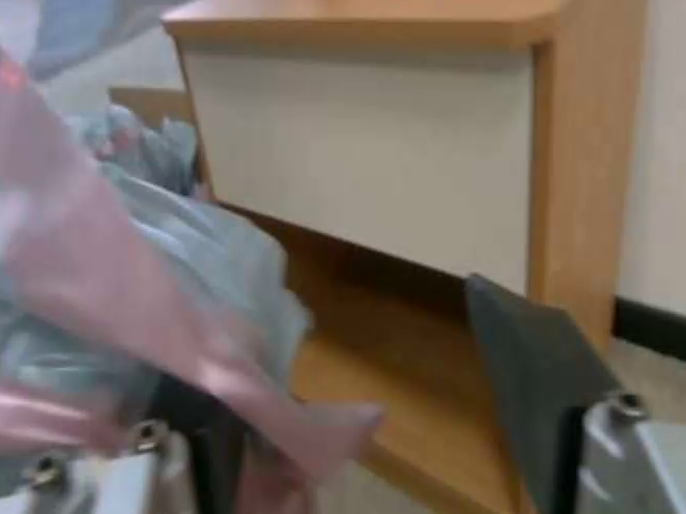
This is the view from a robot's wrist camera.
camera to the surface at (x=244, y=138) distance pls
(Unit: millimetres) I'd say 524 mm.
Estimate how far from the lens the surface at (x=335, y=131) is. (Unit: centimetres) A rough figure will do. 45 cm or so.
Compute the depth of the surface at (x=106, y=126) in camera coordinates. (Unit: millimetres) Somewhere near 990 mm.
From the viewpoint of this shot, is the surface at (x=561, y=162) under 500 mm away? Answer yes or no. yes
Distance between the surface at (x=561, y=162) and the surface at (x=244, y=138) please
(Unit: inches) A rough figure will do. About 12 in apart.
